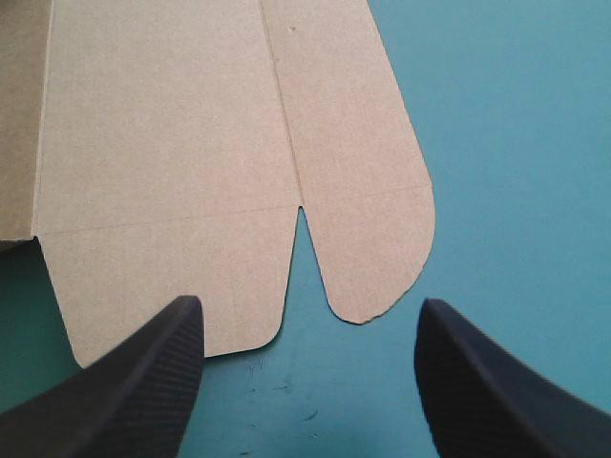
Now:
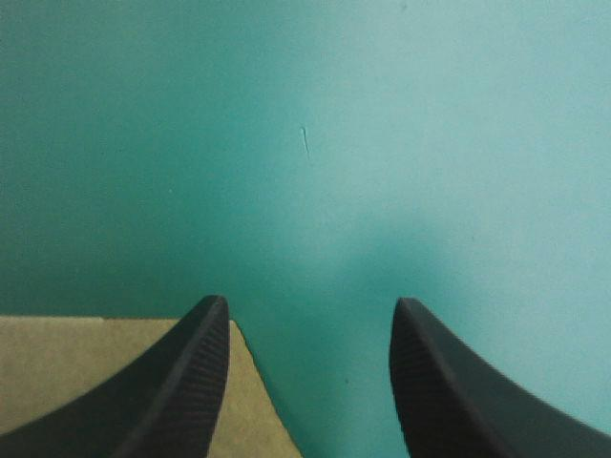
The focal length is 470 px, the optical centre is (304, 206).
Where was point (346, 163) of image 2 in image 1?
[333, 33]
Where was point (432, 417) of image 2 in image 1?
on the gripper
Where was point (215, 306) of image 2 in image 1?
on the gripper
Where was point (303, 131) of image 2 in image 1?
[305, 20]
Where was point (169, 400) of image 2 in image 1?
on the gripper
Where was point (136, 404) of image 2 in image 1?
on the gripper
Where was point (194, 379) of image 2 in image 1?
on the gripper
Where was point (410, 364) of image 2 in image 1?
on the gripper
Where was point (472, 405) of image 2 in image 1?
on the gripper
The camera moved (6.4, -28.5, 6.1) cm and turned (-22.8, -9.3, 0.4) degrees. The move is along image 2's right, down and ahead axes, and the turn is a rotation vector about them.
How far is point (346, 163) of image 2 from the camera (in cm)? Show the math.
Match in image 1: (333, 33)
Lens distortion: small
Without the rotation = (333, 33) rotated by (22.8, 9.3, -0.4) degrees = (430, -243)
Shift in y = -243 - 163 = -406 px
Pixels from centre = -243 - 206 = -449 px
Depth = (focal length * move down - pixels from centre * move ahead) / shift = (470 * (-28.5) - (-449) * 6.1) / (-406) = (-13395 - (-2738.9)) / (-406) = -10656.1 / (-406) = 26.2 cm
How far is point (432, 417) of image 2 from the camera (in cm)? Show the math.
Match in image 1: it moves with the camera, so can't triangulate
Depth ≈ 8.9 cm
